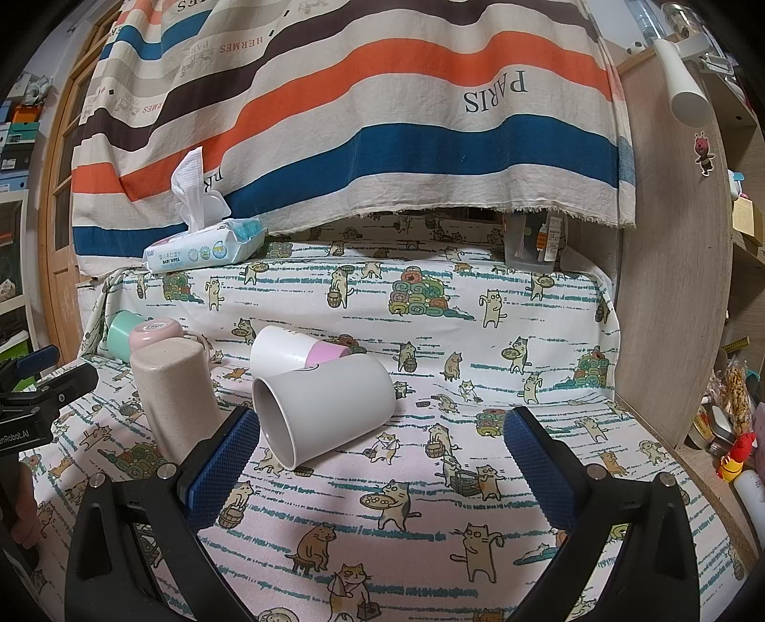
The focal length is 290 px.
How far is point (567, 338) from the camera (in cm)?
36.4
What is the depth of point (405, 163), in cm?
30.7
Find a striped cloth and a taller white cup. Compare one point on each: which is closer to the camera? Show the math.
Striped cloth: pixel (322, 111), depth ~ 33.6 cm
Taller white cup: pixel (314, 409), depth ~ 21.0 cm
Depths: 21.0 < 33.6
Closer: taller white cup
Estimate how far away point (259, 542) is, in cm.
14.4
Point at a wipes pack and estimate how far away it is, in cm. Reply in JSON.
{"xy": [211, 242], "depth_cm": 36.7}
